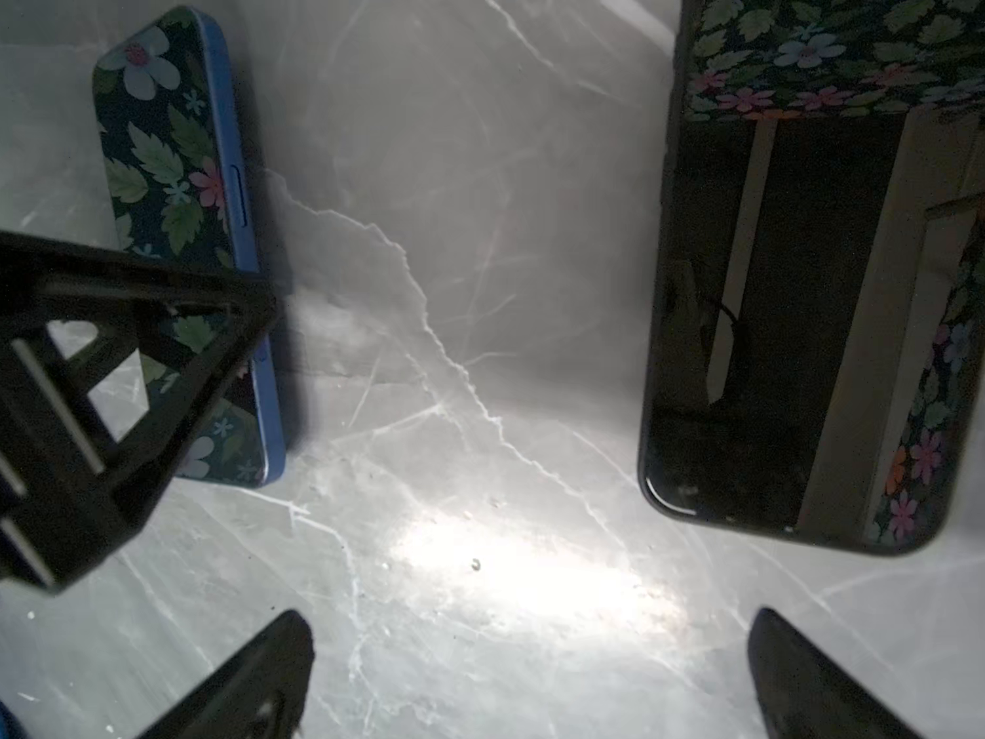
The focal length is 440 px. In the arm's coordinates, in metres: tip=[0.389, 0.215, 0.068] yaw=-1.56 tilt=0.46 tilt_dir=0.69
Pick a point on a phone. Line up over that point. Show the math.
Phone: pixel (165, 110)
Going straight down, the gripper lands at: (564, 530)
Error right in the image ≈ -0.127 m
Error up in the image ≈ 0.125 m
Image right, in the arm's axes = (cos(yaw), sin(yaw)) = (cos(-1.56), sin(-1.56)) = (0.011, -1.000)
Image up, in the arm's axes = (-sin(yaw), cos(yaw)) = (1.000, 0.011)
Move = error right × image right + error up × image up = -0.127 × (0.011, -1.000) + 0.125 × (1.000, 0.011) = (0.124, 0.128) m
Goal = tip + move = (0.389, 0.215) + (0.124, 0.128) = (0.513, 0.343) m
Length of the move = √(0.124² + 0.128²) = 0.178 m
Lined up already (within 0.02 m)? 0.178 ≥ 0.02, so no
